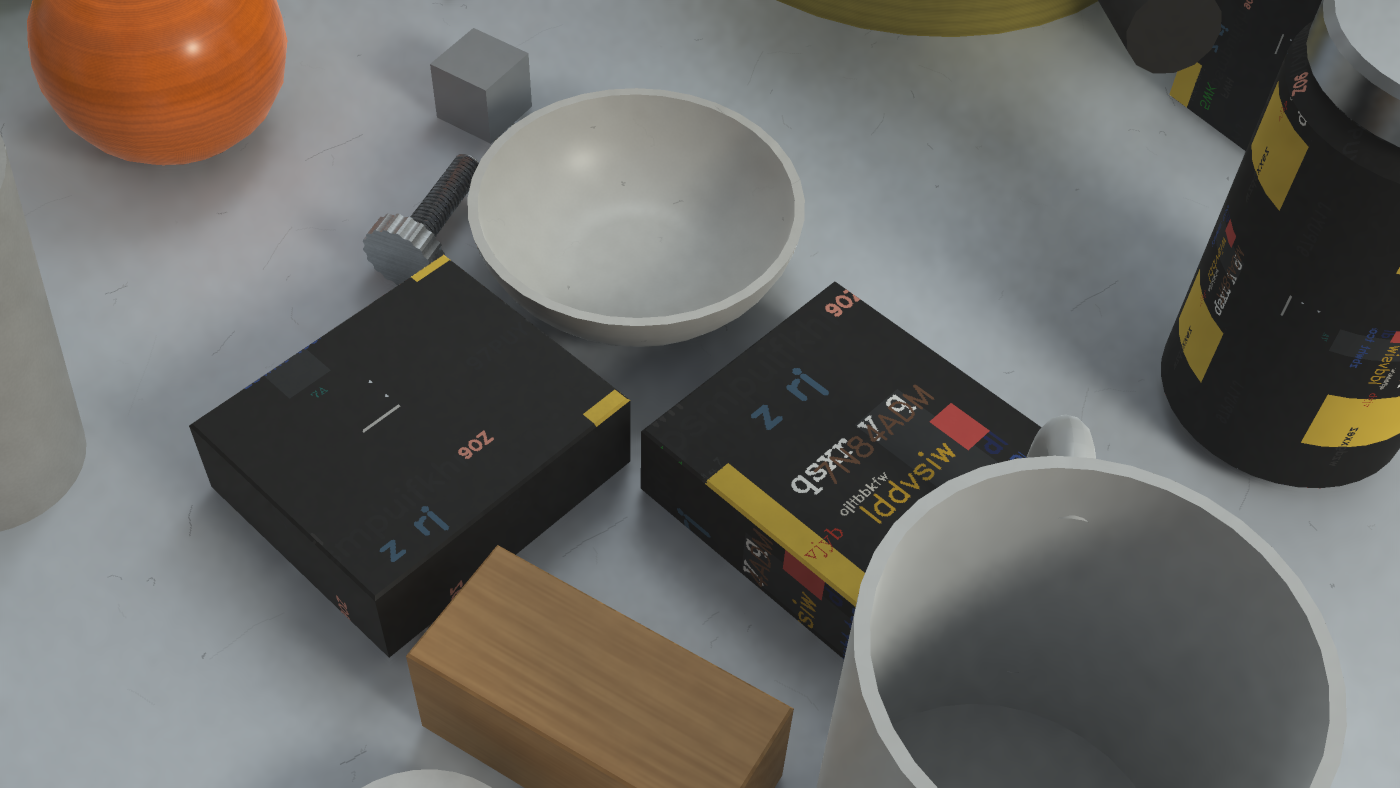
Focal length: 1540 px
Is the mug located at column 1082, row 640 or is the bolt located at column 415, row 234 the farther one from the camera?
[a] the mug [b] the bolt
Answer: [b]
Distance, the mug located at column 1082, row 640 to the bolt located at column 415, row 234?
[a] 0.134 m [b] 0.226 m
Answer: [b]
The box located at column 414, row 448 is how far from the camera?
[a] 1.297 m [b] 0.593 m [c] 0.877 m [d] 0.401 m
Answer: [d]
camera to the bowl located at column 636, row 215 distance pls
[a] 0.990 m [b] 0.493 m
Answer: [b]
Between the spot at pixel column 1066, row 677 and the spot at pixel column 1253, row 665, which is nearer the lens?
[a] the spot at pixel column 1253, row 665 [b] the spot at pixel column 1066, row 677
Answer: [a]
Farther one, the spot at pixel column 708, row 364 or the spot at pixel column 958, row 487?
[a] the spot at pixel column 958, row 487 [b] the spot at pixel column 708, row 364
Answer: [b]
